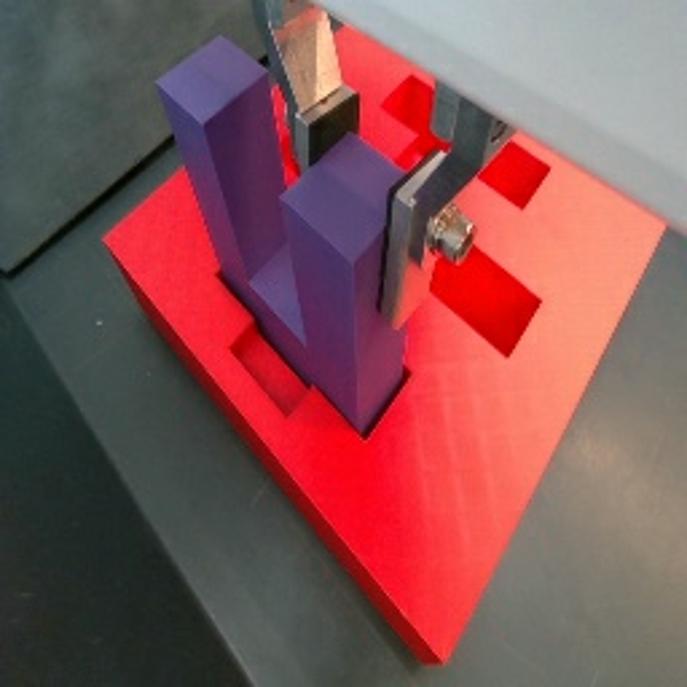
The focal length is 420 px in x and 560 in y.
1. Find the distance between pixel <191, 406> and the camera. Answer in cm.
about 25 centimetres
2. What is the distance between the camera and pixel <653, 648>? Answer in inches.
about 8 inches
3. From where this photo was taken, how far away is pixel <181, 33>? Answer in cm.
about 33 centimetres
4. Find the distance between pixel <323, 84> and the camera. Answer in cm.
about 13 centimetres
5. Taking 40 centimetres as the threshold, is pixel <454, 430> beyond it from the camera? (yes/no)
no
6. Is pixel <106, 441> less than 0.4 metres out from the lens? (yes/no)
yes
